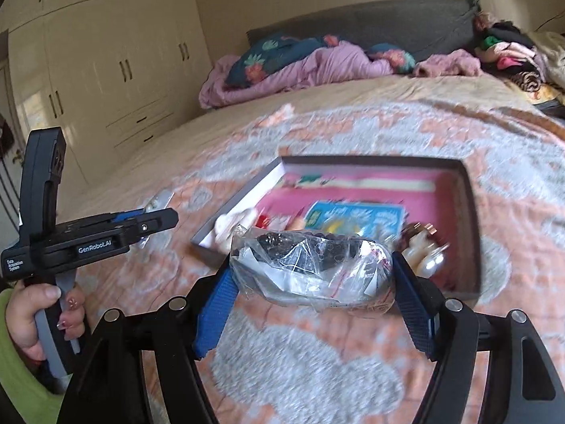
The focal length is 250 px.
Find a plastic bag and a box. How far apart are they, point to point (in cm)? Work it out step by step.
Plastic bag: at (316, 269), depth ≈ 9.4 cm
Box: at (434, 188), depth ≈ 31.7 cm
Offset across the image ≈ 17.0 cm
Depth offset = 31.7 − 9.4 = 22.3 cm
Total distance = √(offset across the image² + depth offset²) = √(17.0² + 22.3²) = 28.0 cm
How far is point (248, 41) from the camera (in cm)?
220.8
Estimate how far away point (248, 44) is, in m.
2.227
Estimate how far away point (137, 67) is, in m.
1.654
